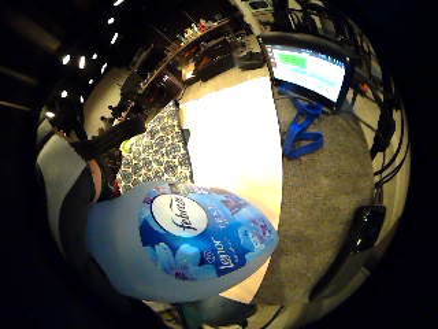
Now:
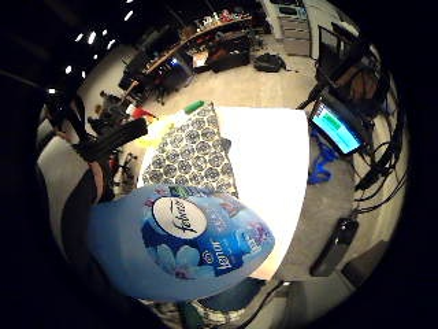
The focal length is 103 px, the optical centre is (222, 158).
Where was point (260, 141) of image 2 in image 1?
[218, 121]
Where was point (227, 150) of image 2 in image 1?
[187, 140]
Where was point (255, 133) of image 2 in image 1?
[213, 115]
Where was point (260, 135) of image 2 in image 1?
[219, 114]
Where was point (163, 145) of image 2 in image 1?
[131, 146]
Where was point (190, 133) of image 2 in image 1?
[151, 130]
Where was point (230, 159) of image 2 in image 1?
[189, 150]
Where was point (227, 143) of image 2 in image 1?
[187, 133]
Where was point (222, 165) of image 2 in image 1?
[178, 156]
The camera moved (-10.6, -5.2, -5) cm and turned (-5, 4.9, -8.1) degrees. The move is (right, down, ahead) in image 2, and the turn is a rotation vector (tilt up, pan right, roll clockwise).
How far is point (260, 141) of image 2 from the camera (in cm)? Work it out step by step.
Match in image 1: (218, 121)
Lens distortion: small
Without the rotation = (218, 121) rotated by (5, -4.9, 8.1) degrees = (215, 109)
Parallax in x = 215 - 260 = -45 px
Pixels from centre = 215 - 222 = -7 px
Depth = (focal length * move right - pixels from centre * move ahead) / parallax = (103 * (-10.6) - (-7) * (-5)) / (-45) = (-1091.8 - 35) / (-45) = -1126.8 / (-45) = 25.0 cm
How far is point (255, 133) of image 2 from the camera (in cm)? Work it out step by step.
Match in image 1: (213, 115)
Lens distortion: small
Without the rotation = (213, 115) rotated by (5, -4.9, 8.1) degrees = (211, 102)
Parallax in x = 211 - 255 = -44 px
Pixels from centre = 211 - 222 = -11 px
Depth = (focal length * move right - pixels from centre * move ahead) / parallax = (103 * (-10.6) - (-11) * (-5)) / (-44) = (-1091.8 - 55) / (-44) = -1146.8 / (-44) = 26.1 cm
